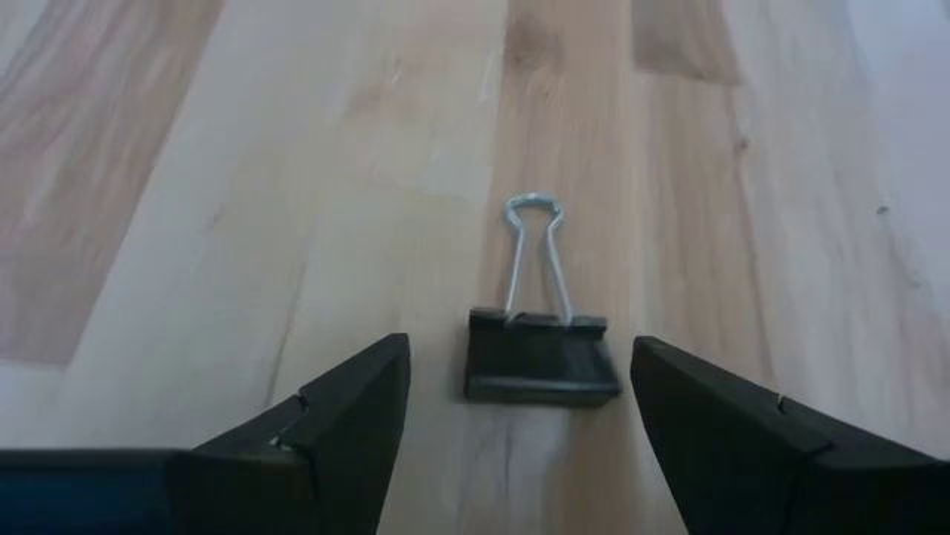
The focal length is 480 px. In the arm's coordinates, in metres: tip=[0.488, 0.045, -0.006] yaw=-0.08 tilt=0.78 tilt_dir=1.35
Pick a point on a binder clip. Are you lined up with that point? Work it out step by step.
Binder clip: pixel (541, 354)
Where the gripper would land if lowered straight down: (522, 355)
Error right in the picture ≈ 0.005 m
Error up in the picture ≈ 0.000 m
Picture right, in the arm's axes = (cos(yaw), sin(yaw)) = (cos(-0.08), sin(-0.08)) = (0.997, -0.080)
Picture up, in the arm's axes = (-sin(yaw), cos(yaw)) = (0.080, 0.997)
Move = error right × picture right + error up × picture up = 0.005 × (0.997, -0.080) + 0.000 × (0.080, 0.997) = (0.005, 0.000) m
Goal = tip + move = (0.488, 0.045) + (0.005, 0.000) = (0.493, 0.045) m
Distance to move = √(0.005² + 0.000²) = 0.005 m
Lined up (within 0.02 m)? 0.005 < 0.02, so yes
